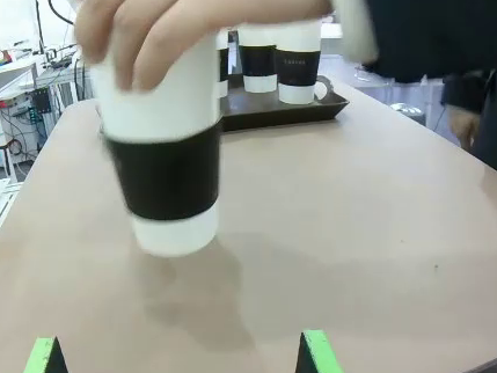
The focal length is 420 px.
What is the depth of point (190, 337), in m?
0.270
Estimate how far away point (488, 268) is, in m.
0.302
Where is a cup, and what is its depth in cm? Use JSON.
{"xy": [298, 46], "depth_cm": 64.3}
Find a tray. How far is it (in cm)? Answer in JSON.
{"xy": [256, 115], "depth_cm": 60.1}
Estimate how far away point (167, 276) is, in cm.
32.9
